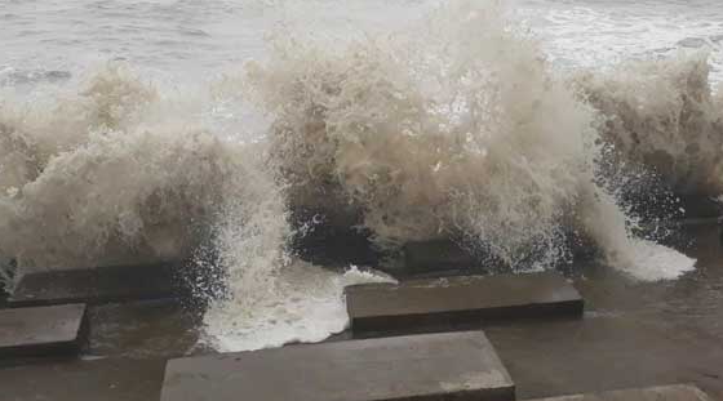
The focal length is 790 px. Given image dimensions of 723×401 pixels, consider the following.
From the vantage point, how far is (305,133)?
5.13 m

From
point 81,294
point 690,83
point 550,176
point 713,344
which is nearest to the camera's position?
point 713,344

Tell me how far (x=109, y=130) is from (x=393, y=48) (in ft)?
6.21

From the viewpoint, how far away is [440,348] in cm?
316

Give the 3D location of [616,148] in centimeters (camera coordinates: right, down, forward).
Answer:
(181, -37, 553)

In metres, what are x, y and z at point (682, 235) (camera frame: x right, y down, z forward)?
(2.04, 0.22, 4.95)

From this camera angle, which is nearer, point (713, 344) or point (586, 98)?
point (713, 344)

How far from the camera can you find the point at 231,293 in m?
4.11

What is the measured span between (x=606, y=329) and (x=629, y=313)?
0.26 m

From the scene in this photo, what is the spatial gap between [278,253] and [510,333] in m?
1.45

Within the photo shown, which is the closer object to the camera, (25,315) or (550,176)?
(25,315)

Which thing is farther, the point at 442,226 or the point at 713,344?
the point at 442,226

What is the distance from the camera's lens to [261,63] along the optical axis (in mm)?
5423

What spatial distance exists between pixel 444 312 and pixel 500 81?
78.6 inches

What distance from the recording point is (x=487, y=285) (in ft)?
12.9

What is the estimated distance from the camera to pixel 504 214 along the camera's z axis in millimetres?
4704

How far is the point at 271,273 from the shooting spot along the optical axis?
14.1 ft

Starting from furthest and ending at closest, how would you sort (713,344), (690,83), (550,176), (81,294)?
(690,83) > (550,176) > (81,294) > (713,344)

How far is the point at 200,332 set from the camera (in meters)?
3.76

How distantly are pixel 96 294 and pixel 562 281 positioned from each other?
235cm

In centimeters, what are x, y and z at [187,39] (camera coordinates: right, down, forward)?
(-277, -258, 1290)

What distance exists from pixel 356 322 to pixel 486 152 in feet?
5.70

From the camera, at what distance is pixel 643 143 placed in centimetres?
555
